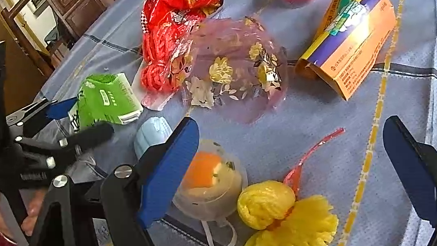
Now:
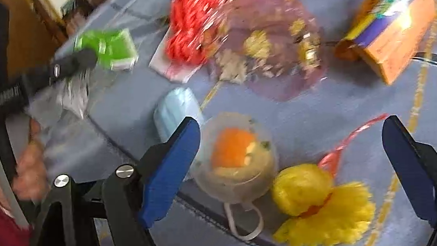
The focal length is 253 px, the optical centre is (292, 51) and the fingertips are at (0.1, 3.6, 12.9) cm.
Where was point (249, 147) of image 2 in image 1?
[215, 168]
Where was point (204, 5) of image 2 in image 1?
[173, 34]
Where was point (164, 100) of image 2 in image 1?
[141, 129]
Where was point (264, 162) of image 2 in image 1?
[230, 181]
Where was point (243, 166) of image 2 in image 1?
[211, 186]
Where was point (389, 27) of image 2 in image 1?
[344, 42]
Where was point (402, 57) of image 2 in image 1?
[360, 70]
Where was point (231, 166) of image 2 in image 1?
[201, 186]
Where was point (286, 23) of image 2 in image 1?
[246, 48]
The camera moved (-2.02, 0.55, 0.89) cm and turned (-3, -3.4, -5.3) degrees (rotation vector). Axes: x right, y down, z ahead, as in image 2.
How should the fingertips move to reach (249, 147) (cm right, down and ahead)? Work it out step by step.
Same point in image 1: (215, 168)
Lens distortion: too large to triangulate
Estimated depth: about 13.1 cm
Right of the camera: about -2.4 cm
Down from the camera: about 5.3 cm
From the fingertips = (right, down, depth) - fingertips = (-2.4, 5.3, 13.1) - (0.1, 3.6, 12.9) = (-2.5, 1.7, 0.2) cm
Is that point where the fingertips would close? maybe
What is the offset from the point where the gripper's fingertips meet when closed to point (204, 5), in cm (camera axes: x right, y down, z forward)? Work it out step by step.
Same point in image 1: (173, 34)
Lens distortion: too large to triangulate
Estimated depth: about 23.8 cm
Right of the camera: about -8.7 cm
Down from the camera: about -4.6 cm
From the fingertips = (right, down, depth) - fingertips = (-8.7, -4.6, 23.8) - (0.1, 3.6, 12.9) = (-8.8, -8.2, 10.9) cm
Is that point where the fingertips would close? no
